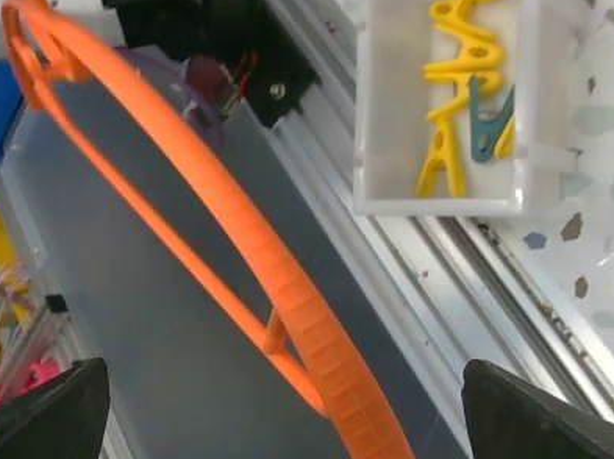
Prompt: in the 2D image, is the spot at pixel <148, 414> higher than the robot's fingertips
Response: no

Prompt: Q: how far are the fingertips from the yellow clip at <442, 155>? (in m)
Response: 0.329

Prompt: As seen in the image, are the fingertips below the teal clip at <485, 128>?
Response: yes

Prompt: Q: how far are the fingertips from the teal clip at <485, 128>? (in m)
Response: 0.322

